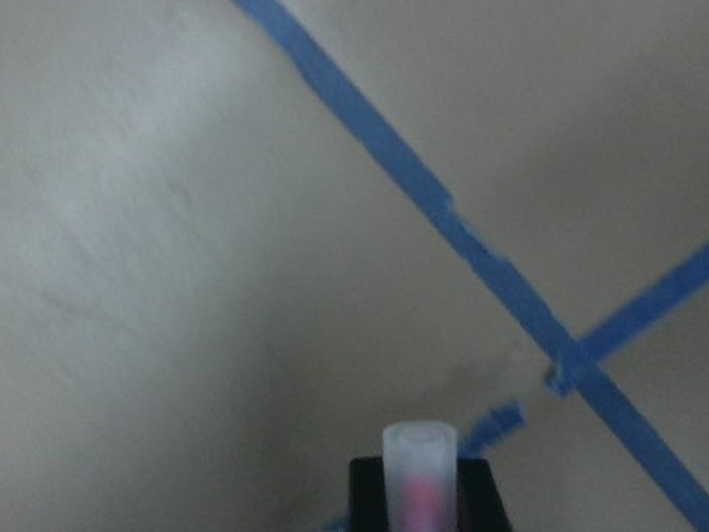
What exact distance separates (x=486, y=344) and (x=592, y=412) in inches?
1.55

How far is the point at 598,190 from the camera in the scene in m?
0.20

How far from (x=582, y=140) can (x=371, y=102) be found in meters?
0.06

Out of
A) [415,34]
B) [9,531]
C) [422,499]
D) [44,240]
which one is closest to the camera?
[422,499]

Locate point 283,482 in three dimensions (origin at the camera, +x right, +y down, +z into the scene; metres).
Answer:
(-0.023, 0.070, 0.230)

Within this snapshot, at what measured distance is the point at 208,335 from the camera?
0.22 m

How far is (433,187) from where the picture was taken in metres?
0.21

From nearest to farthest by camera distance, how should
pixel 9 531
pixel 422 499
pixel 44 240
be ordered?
pixel 422 499 < pixel 44 240 < pixel 9 531

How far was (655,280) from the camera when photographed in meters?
0.21

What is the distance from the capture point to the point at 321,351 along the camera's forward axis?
22.0cm

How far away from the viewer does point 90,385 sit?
22.8cm

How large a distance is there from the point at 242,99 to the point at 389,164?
0.05 meters

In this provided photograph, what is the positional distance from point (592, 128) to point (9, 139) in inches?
6.81

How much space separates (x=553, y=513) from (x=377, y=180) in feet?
0.39

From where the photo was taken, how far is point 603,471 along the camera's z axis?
221 millimetres

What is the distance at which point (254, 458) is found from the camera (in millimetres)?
229

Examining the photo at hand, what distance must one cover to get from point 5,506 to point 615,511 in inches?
7.90

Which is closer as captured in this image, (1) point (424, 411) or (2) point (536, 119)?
(2) point (536, 119)

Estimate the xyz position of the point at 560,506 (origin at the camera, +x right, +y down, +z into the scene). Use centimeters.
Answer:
(6.5, 7.6, 22.4)

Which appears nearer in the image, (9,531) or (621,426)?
(621,426)

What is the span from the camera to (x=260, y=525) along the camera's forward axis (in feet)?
0.77

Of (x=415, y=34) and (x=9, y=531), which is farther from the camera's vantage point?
(x=9, y=531)

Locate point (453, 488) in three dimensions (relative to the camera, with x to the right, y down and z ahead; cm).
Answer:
(2.0, 4.5, 14.3)
